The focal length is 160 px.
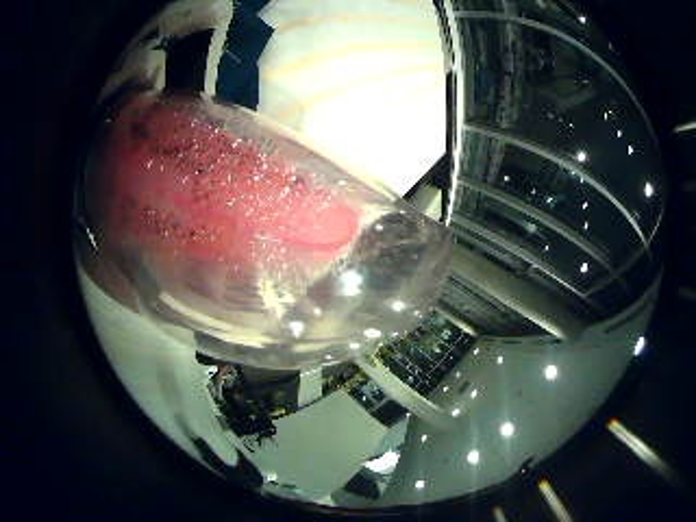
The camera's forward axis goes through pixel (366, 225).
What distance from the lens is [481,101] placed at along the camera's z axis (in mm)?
1585

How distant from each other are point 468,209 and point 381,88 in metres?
3.979

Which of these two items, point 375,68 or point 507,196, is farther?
point 507,196

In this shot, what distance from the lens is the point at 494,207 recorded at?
365.6cm

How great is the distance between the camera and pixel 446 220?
265.3cm

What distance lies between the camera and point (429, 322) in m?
5.263

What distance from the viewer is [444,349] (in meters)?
4.560

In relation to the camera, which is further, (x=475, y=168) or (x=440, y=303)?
(x=440, y=303)

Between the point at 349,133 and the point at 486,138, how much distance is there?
2879 millimetres

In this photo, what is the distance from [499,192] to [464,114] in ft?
3.823

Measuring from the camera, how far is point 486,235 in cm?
249.8

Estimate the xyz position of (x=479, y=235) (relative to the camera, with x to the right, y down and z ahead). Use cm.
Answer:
(212.1, 36.2, 283.2)

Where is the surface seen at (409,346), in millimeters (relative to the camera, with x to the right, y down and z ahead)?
(1506, 4985, 5174)

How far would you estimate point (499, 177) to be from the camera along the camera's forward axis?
3580mm

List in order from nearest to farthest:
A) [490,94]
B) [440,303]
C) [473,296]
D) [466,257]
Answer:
[490,94] → [466,257] → [473,296] → [440,303]

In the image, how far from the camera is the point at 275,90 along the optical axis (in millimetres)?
174

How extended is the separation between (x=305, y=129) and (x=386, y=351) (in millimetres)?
7454

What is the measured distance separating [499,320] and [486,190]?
12.571 feet

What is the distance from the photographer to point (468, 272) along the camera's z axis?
267.6 centimetres

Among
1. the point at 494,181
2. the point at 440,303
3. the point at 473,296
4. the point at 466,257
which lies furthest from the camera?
the point at 440,303

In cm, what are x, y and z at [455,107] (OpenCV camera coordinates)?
(77.2, -99.9, 121.0)

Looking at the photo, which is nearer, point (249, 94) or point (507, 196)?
point (249, 94)

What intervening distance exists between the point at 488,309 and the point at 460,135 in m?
4.529
